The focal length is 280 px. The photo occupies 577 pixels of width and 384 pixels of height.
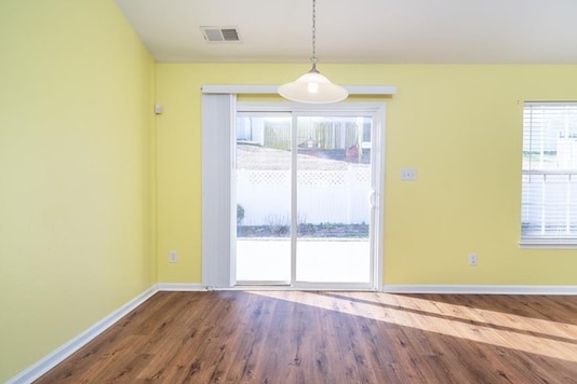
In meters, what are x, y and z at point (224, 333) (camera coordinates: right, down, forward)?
(-0.50, 1.13, 2.28)

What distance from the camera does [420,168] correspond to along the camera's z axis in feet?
9.84

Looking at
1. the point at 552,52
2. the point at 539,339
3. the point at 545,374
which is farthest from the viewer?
the point at 552,52

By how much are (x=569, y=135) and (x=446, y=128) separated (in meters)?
1.37

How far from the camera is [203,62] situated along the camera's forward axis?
10.2 feet

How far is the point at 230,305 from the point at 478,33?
3.52 m

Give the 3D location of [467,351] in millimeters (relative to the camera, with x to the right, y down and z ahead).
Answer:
(1298, 1151, 1961)

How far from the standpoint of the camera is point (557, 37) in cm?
255

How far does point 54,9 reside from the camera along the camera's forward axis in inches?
76.9

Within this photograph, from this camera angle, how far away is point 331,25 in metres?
2.58

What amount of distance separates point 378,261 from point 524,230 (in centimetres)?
166

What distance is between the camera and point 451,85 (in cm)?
296

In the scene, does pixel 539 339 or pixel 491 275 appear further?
pixel 491 275

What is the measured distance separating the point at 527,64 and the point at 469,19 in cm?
103

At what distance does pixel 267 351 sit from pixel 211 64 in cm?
282

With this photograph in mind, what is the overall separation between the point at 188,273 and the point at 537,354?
10.3 ft

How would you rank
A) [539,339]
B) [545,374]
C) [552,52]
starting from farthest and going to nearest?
1. [552,52]
2. [539,339]
3. [545,374]

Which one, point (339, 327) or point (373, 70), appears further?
point (373, 70)

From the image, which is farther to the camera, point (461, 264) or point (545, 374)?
point (461, 264)

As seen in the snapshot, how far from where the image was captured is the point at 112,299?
252 cm

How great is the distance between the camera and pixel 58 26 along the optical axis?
198 centimetres

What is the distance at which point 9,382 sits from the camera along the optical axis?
1.67m

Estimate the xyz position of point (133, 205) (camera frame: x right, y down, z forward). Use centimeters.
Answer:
(-148, 13, 283)
